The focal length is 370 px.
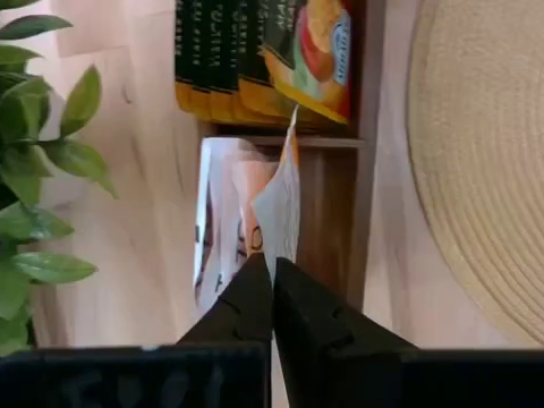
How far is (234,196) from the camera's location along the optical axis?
12.9cm

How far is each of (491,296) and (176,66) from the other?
0.209 m

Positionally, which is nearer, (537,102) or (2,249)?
(2,249)

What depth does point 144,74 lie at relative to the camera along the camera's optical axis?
0.210 m

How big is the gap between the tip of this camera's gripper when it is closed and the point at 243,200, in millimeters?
30

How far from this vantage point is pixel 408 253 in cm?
21.8

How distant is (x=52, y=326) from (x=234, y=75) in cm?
20.6

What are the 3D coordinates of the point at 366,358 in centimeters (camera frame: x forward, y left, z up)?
(4.7, -1.2, -2.0)

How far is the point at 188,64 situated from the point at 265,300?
0.339 ft

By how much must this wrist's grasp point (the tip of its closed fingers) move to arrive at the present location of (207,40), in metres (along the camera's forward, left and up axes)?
(0.029, 0.025, 0.083)

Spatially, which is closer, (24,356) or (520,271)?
(24,356)

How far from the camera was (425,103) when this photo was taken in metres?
0.208

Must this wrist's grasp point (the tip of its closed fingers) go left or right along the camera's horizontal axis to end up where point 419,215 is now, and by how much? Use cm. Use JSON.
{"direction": "right", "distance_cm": 8.2}

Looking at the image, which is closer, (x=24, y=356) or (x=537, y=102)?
(x=24, y=356)

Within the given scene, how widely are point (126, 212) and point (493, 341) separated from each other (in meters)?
0.231

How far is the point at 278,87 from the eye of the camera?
0.430ft

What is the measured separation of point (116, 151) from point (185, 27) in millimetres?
105

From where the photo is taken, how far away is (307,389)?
2.78 inches

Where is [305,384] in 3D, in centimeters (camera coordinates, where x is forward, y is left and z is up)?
(7.2, -0.6, -3.5)

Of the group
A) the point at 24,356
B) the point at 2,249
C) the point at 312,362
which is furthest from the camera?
the point at 2,249

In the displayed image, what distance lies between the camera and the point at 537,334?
0.722 feet

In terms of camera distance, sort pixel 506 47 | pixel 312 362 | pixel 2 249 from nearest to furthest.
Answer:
pixel 312 362 → pixel 2 249 → pixel 506 47

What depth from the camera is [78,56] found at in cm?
21.0

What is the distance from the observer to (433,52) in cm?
20.4

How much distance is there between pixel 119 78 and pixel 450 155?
0.637 ft

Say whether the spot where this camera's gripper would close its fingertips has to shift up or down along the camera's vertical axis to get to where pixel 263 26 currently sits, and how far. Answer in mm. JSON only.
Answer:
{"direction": "up", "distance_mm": 82}

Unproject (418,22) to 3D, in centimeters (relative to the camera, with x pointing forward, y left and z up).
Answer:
(20.3, -7.8, 9.7)
